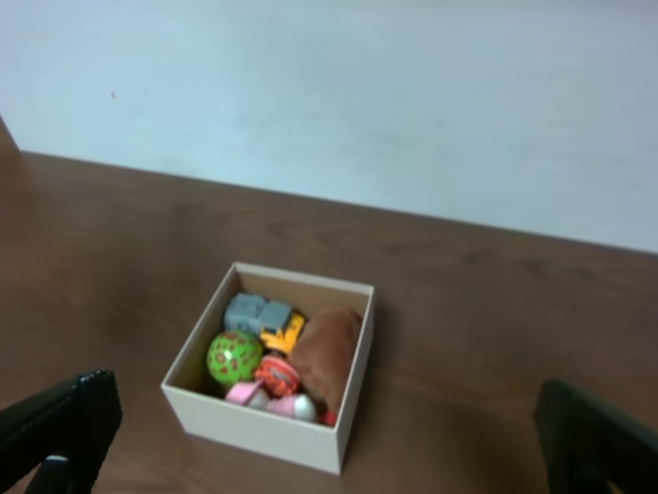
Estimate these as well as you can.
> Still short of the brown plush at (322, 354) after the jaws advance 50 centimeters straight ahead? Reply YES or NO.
NO.
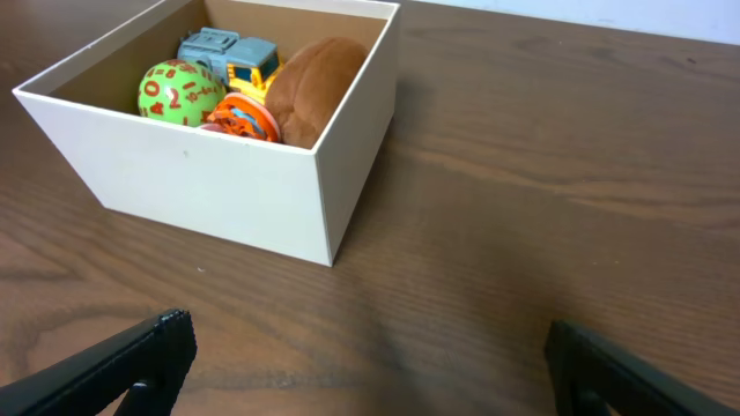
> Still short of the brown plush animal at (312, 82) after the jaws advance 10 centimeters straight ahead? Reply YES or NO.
YES.
